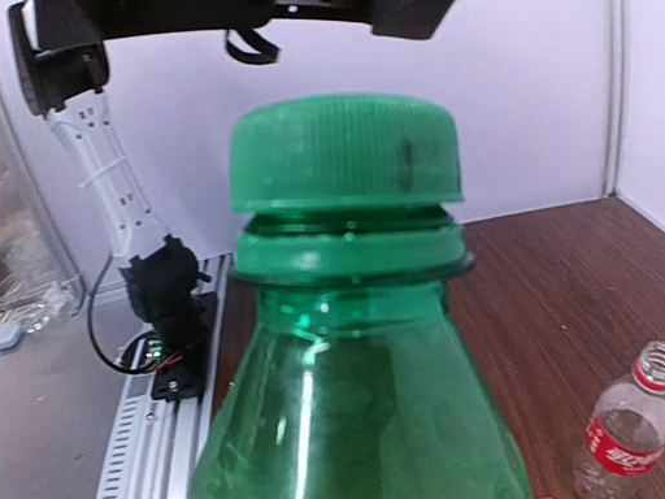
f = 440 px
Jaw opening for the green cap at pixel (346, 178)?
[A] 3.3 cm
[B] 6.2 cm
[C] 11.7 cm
A
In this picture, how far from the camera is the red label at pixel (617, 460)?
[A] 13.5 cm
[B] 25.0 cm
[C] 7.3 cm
B
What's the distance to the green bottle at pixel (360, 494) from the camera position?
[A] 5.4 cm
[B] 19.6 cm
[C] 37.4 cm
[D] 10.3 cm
A
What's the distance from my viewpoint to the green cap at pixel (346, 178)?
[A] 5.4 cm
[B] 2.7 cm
A
